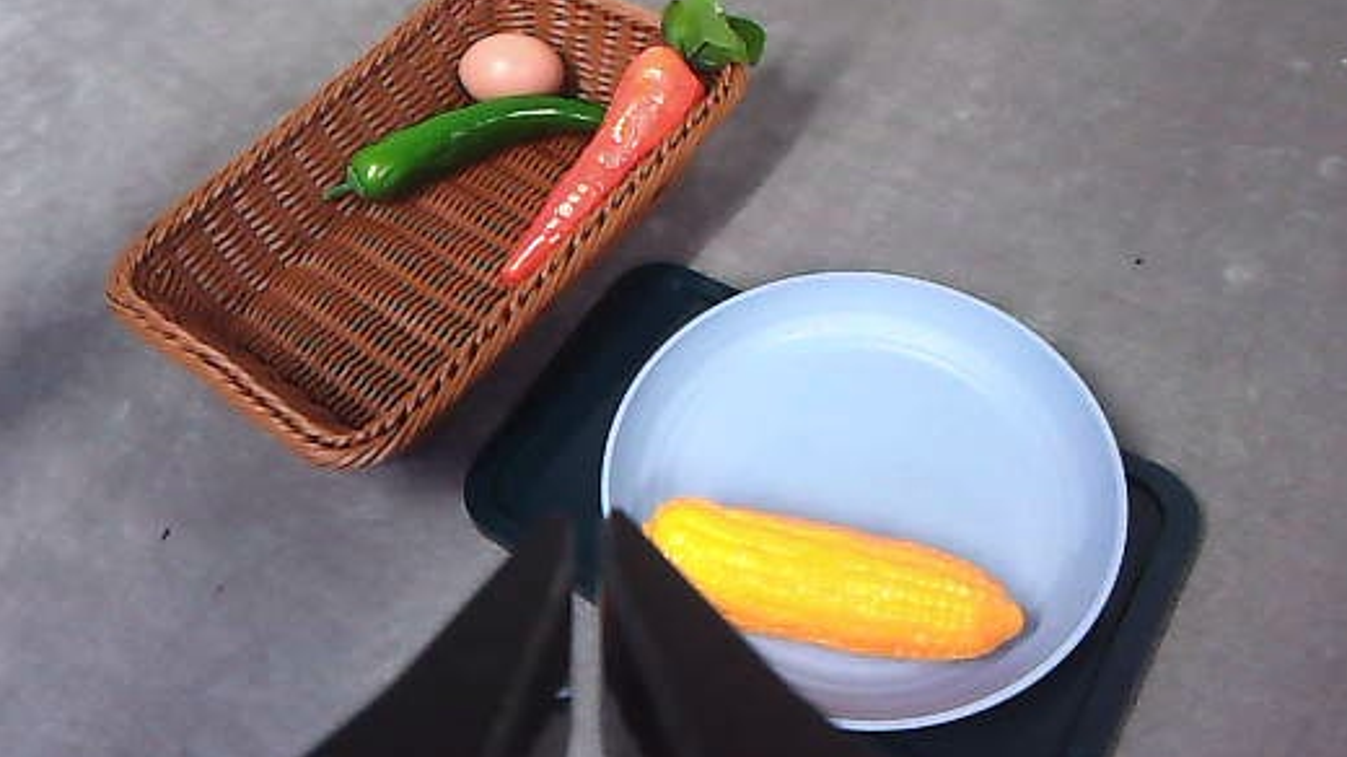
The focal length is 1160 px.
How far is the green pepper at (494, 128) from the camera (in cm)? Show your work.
Real span: about 13.6 cm
Edge pixels: (343, 179), (586, 98)
Span in pixels = sqrt((586 - 343)^2 + (179 - 98)^2) = 256 px
Distance from the camera = focal length * real span / span in pixels = 1160 * 13.6 / 256 = 61.6 cm
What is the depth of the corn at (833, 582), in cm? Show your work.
Real span: about 4.2 cm
Edge pixels: (821, 645), (844, 528)
Span in pixels = sqrt((844 - 821)^2 + (645 - 528)^2) = 119 px
Distance from the camera = focal length * real span / span in pixels = 1160 * 4.2 / 119 = 40.9 cm
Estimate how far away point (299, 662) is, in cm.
47.7
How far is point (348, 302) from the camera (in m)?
0.586
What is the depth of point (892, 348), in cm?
51.6
